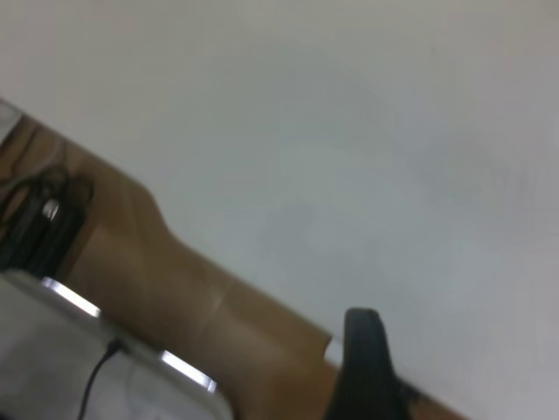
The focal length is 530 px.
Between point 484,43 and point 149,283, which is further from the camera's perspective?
point 149,283

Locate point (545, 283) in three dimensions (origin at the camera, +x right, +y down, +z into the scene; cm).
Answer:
(21.5, 5.5, 42.6)

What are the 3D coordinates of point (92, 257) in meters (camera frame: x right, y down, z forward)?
(-0.444, 0.105, 1.300)

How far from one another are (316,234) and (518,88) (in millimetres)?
216

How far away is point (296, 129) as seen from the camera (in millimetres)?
449

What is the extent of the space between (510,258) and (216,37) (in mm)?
308

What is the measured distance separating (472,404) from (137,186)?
314 millimetres

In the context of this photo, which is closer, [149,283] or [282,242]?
[282,242]

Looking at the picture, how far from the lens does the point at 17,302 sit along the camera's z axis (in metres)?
0.772

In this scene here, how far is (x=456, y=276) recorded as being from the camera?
42.6cm

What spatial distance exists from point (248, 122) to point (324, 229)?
0.367ft

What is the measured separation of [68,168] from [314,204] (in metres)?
1.061

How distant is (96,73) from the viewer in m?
0.456

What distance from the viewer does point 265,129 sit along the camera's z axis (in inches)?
17.68

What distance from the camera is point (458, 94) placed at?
0.458 meters

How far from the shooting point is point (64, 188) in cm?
132.6

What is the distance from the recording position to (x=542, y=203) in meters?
0.440

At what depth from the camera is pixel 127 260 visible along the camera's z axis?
1300 millimetres

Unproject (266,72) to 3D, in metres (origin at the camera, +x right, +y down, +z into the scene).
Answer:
(-0.007, -0.123, 0.459)

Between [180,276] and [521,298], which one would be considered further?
[180,276]

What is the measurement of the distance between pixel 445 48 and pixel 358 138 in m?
0.112
